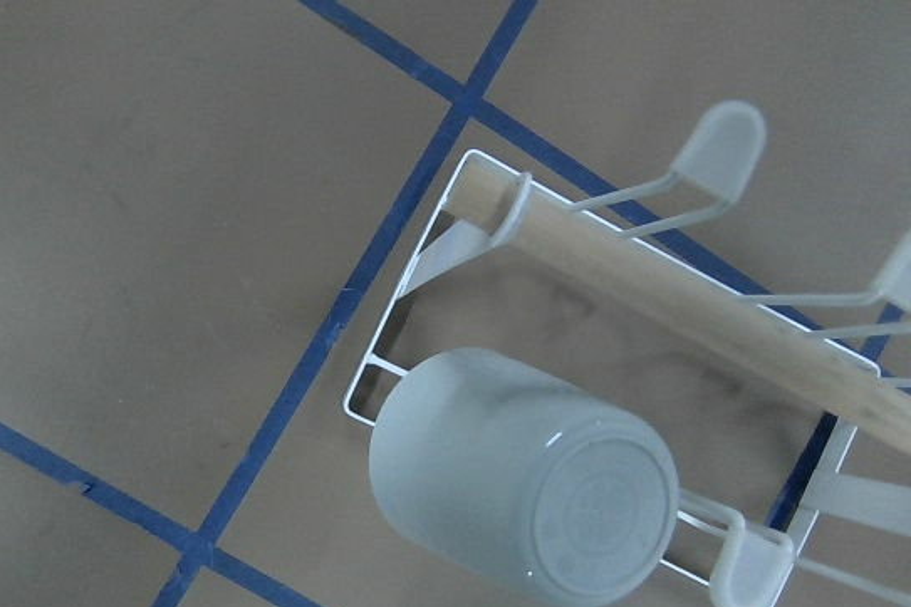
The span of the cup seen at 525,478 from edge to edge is 6.0 cm.
